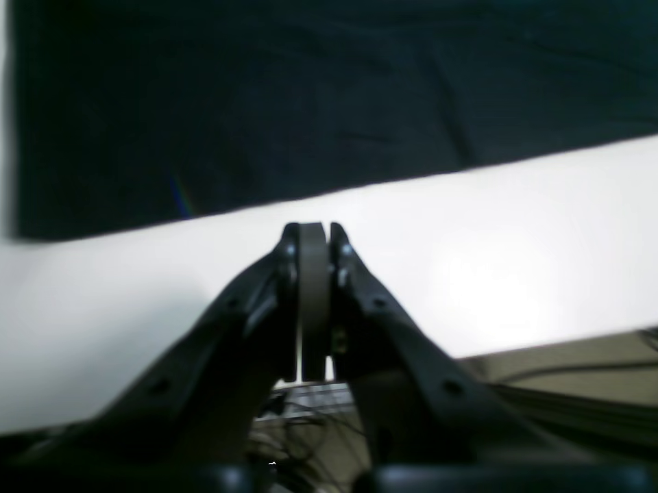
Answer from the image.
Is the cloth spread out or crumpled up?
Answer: The cloth is spread out mostly flat.
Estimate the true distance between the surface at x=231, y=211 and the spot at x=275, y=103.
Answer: Around 64 mm.
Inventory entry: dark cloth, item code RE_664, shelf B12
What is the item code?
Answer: RE_664
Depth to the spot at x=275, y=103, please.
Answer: Somewhere near 194 mm.
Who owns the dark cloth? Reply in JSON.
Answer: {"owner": null, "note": "can't tell from the photo"}
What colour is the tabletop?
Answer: The tabletop is white.
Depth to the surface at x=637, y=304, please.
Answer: Estimated at 182 mm.
